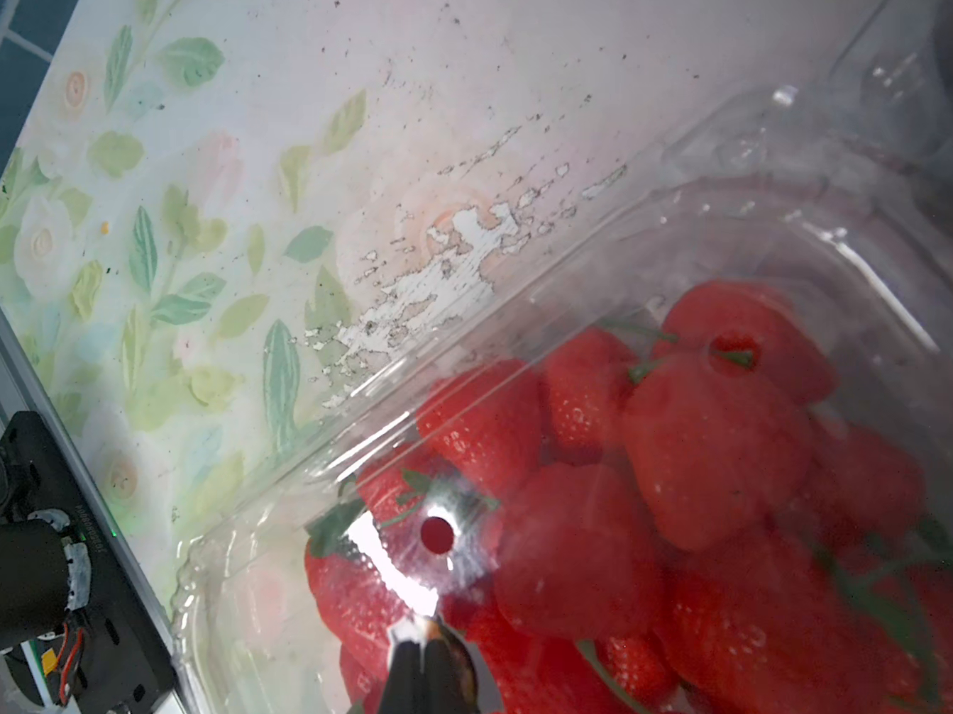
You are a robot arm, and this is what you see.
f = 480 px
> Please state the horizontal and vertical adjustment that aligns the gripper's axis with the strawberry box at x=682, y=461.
right by 6.1cm and up by 2.5cm
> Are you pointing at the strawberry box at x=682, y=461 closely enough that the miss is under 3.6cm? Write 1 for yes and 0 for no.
0
